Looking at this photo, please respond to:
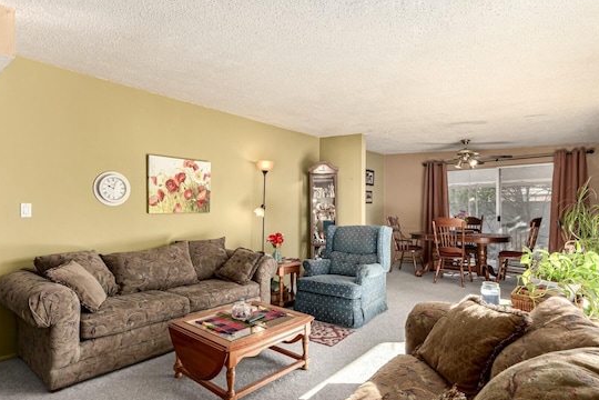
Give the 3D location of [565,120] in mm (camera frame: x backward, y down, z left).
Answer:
(-4826, -1044, -3508)

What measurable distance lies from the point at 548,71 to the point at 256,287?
3.33m

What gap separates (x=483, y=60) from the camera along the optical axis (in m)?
2.90

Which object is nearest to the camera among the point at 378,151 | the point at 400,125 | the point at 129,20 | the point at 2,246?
the point at 129,20

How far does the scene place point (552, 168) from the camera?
21.9 ft

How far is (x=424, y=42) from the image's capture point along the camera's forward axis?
257cm

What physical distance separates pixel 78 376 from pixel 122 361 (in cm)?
31

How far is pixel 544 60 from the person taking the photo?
289 centimetres

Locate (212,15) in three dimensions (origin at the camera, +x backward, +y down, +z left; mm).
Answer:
(-2206, -1134, 538)

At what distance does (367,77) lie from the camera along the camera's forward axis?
3253 millimetres

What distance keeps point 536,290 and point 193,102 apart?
3.70 m

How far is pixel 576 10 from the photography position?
7.07 feet

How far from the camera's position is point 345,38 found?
8.23 feet

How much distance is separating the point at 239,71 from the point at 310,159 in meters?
2.91

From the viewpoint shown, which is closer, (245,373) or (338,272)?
(245,373)

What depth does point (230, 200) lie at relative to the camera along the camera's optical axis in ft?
15.1

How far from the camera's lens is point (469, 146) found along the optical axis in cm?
681

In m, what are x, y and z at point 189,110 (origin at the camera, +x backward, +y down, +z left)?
(-4.12, -1.03, 1.28)

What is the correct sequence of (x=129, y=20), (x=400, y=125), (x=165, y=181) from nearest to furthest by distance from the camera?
(x=129, y=20), (x=165, y=181), (x=400, y=125)

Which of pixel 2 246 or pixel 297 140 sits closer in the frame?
pixel 2 246

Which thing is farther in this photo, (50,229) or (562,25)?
(50,229)

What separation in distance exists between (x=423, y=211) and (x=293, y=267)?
443cm

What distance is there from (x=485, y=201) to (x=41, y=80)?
745 centimetres
